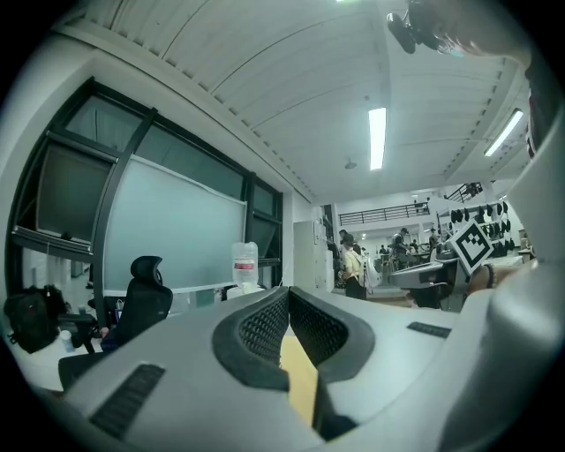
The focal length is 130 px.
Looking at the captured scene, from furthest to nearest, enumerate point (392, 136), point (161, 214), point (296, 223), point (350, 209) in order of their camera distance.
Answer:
point (350, 209)
point (296, 223)
point (392, 136)
point (161, 214)

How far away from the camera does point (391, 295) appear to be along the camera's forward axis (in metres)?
2.171

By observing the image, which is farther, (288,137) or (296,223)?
(296,223)

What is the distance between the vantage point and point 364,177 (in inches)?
104.35

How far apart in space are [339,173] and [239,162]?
1.964m

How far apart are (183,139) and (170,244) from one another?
124.7 cm

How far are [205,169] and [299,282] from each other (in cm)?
234.1

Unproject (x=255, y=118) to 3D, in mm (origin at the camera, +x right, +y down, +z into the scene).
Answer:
(-374, -1359, 1430)

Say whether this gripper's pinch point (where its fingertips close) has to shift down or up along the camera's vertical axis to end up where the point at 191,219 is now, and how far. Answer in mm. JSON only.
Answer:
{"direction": "up", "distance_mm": 109}

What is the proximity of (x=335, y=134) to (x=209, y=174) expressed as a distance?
1.851 m

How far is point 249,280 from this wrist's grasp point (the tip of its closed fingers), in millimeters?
1218

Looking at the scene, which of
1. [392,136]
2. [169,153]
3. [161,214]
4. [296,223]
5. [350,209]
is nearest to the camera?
[161,214]

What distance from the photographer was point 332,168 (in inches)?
95.53

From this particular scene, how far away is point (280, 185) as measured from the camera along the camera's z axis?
2.628 metres

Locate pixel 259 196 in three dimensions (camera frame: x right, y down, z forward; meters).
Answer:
(-0.481, -0.528, 2.452)

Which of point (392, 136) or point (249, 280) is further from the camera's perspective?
point (392, 136)

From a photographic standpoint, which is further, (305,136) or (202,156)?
(305,136)

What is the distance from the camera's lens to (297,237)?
252.1cm

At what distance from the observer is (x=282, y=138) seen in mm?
1770

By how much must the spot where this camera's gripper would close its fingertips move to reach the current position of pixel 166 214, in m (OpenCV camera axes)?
(-1.169, -0.147, 0.948)

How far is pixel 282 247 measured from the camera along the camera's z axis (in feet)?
8.552

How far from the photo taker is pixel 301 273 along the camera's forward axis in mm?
2324

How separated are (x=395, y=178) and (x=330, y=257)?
8.100 feet

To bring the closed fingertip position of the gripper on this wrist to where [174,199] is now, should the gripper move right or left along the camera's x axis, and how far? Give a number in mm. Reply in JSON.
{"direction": "left", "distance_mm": 1143}

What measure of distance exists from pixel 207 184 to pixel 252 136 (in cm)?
92.3

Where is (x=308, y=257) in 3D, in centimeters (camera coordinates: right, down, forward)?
(42.6, 58.9, 232.6)

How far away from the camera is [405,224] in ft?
15.312
